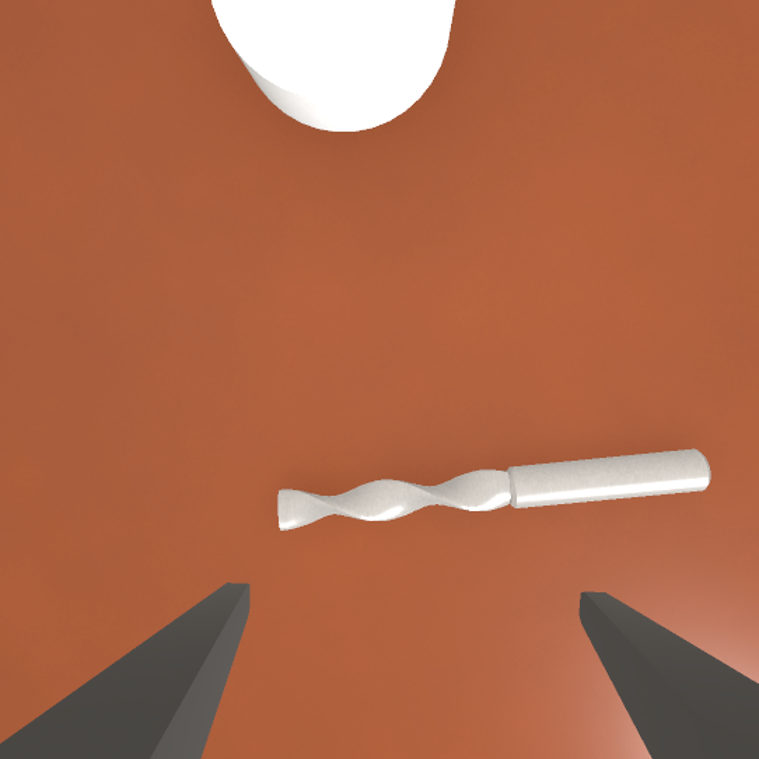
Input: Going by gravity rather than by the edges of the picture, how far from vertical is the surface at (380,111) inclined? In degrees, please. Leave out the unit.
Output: 0
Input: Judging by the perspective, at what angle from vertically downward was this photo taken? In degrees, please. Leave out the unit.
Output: 8
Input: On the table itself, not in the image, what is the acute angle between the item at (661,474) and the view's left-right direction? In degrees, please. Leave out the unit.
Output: 6
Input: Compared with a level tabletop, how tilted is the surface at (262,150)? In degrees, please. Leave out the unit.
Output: 0
